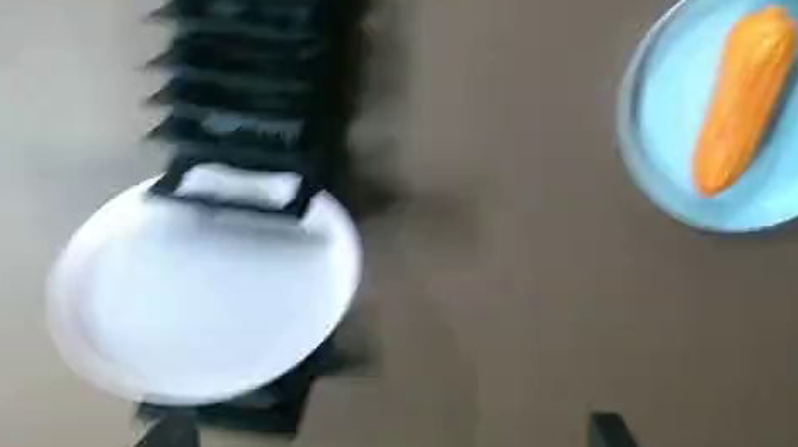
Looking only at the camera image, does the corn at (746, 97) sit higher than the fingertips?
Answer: Yes.
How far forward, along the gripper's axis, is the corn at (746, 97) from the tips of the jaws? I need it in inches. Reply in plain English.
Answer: Counting only the direction the gripper points, the corn at (746, 97) is ahead of the jaw tips by 12 inches.
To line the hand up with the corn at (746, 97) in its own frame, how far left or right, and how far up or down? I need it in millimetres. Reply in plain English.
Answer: The sideways and vertical offset from the gripper's axis to the corn at (746, 97) is 218 millimetres to the right and 82 millimetres up.
